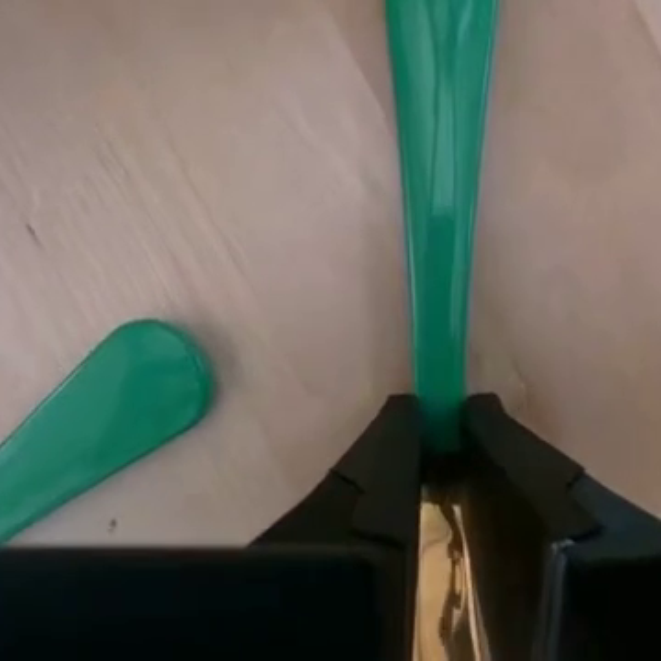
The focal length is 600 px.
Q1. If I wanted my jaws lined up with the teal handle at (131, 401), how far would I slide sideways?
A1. left 2.1 in

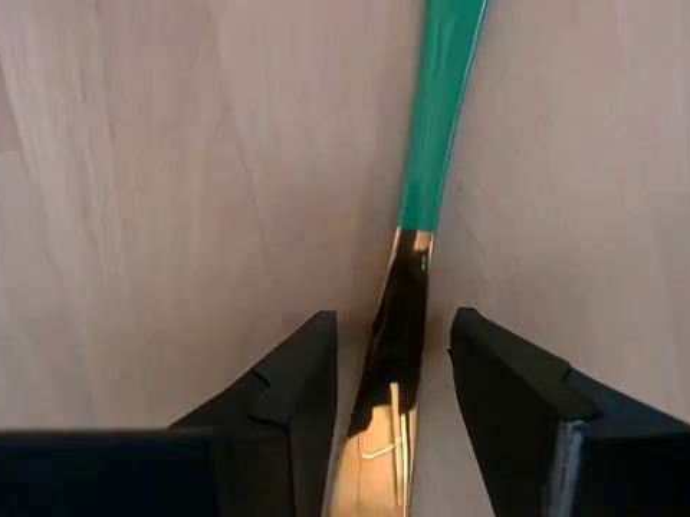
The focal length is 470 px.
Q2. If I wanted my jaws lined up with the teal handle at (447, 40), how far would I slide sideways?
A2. right 0.5 in

